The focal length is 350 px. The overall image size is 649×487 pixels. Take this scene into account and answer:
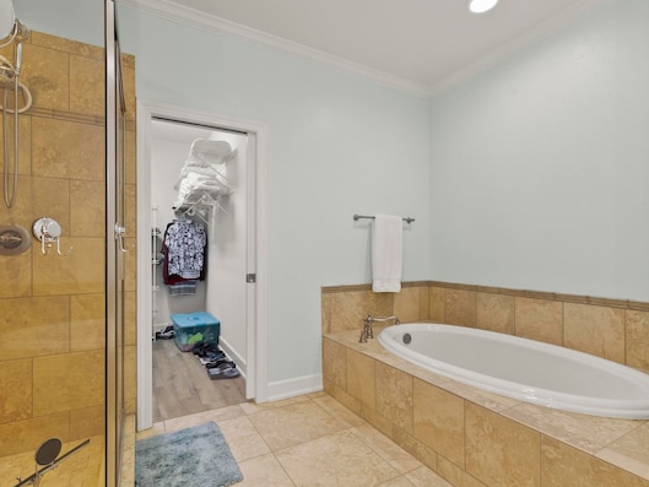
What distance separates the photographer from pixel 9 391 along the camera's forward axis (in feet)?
5.24

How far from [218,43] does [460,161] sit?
201cm

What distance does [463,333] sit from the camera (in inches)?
101

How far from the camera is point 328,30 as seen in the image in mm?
2367

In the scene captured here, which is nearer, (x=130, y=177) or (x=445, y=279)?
(x=130, y=177)

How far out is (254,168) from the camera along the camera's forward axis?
244cm

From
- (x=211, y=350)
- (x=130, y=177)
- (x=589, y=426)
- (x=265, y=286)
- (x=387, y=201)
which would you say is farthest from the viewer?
(x=211, y=350)

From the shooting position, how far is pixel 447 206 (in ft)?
9.93

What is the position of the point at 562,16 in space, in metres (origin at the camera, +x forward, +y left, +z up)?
(2.18, -1.47, 1.40)

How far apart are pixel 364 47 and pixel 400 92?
611 millimetres

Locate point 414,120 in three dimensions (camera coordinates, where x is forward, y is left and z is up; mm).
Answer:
(3115, -791, 1082)

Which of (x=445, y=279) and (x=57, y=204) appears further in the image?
(x=445, y=279)

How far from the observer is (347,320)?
9.02 ft

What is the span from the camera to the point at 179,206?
404 centimetres

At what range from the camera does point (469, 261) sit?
284 cm

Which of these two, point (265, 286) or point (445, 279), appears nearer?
point (265, 286)

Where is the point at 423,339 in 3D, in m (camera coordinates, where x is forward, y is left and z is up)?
(2.67, -0.76, -0.73)

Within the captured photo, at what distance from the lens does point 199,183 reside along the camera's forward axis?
341 centimetres

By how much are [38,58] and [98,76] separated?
319 millimetres

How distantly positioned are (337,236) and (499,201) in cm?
123

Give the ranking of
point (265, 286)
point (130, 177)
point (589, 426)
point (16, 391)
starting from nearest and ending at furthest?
point (589, 426) → point (16, 391) → point (130, 177) → point (265, 286)

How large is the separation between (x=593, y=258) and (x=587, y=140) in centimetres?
70

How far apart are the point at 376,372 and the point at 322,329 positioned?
0.67 meters
